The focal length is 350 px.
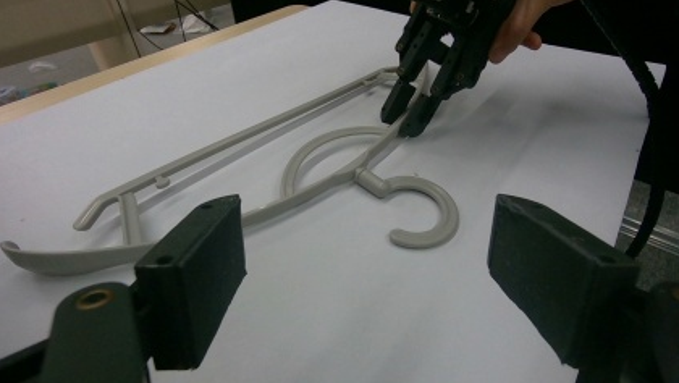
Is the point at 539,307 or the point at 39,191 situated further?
the point at 39,191

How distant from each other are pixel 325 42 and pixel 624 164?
372 millimetres

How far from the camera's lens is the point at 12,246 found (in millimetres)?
224

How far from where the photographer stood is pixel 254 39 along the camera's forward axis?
498 mm

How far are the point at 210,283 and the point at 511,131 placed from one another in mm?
326

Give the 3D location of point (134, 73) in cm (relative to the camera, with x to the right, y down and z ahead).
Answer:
(-27.4, -15.8, 46.6)

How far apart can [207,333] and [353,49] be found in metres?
0.45

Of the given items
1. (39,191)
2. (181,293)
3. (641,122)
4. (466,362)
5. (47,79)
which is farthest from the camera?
(47,79)

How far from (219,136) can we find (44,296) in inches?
6.95

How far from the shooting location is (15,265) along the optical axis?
0.726 feet

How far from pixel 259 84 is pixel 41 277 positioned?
27.1cm

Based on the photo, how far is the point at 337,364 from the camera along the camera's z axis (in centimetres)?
17.8

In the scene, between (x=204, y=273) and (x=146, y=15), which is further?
(x=146, y=15)

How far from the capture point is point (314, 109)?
1.191 ft

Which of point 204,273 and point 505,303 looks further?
point 505,303

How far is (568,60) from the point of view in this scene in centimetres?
43.9

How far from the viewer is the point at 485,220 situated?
0.25 m

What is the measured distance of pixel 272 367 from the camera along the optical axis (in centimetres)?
17.7

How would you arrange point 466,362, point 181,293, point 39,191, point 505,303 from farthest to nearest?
point 39,191 → point 505,303 → point 466,362 → point 181,293

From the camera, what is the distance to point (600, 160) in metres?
0.30

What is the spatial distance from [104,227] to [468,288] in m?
0.25

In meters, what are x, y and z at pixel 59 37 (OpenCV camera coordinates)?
(-1.077, -0.590, 1.337)

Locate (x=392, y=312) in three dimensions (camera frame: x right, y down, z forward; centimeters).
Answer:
(3.0, 6.9, 19.9)
